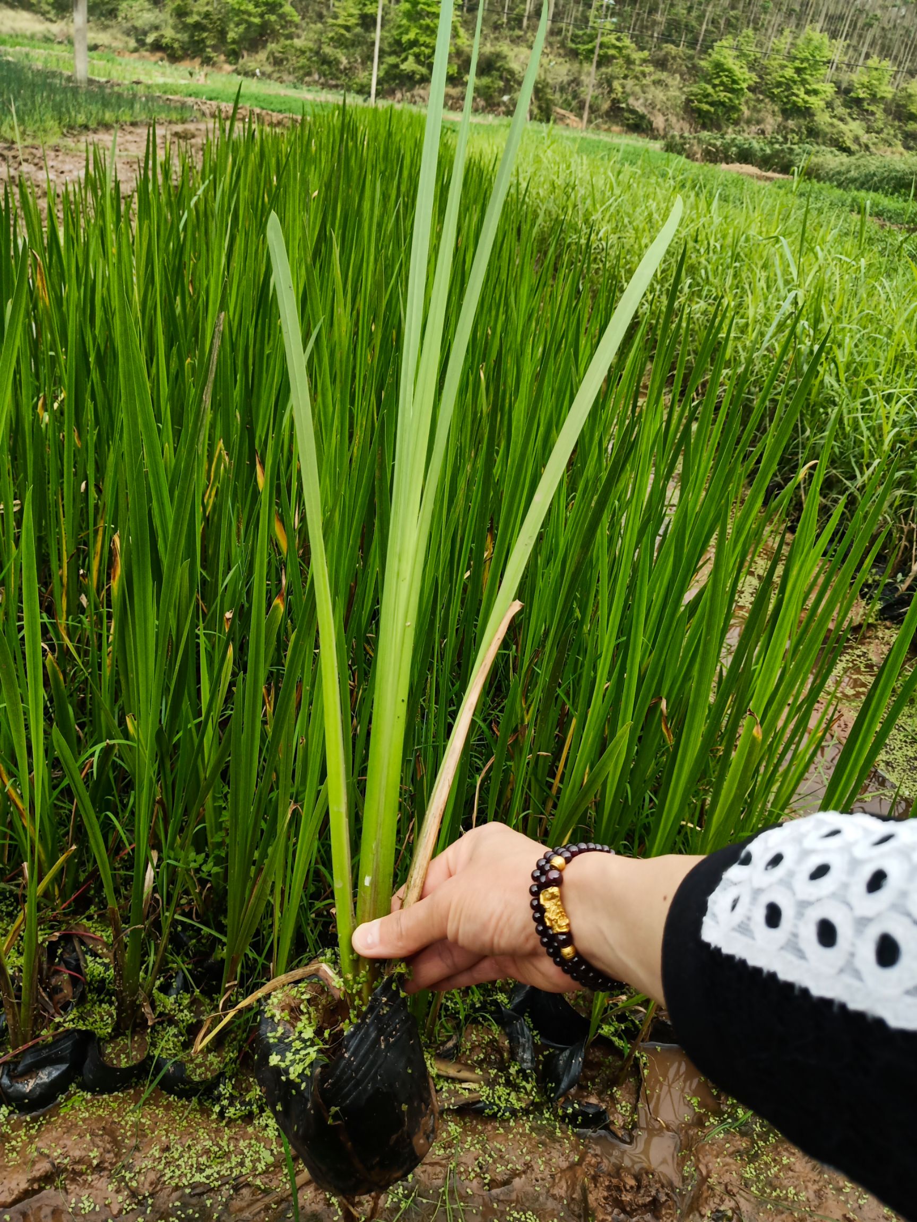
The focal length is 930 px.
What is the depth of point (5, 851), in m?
0.643
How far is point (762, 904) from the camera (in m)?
0.333
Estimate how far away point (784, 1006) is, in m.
0.319
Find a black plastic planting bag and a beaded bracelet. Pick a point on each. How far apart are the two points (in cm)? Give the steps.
Black plastic planting bag: pixel (356, 1098), depth ~ 45.1 cm
Beaded bracelet: pixel (559, 918), depth ~ 44.0 cm
Offset across the image ~ 13.3 cm
Depth offset = 45.1 - 44.0 = 1.1 cm
Straight-line distance = sqrt(offset across the image**2 + depth offset**2) = sqrt(13.3**2 + 1.1**2) = 13.3 cm
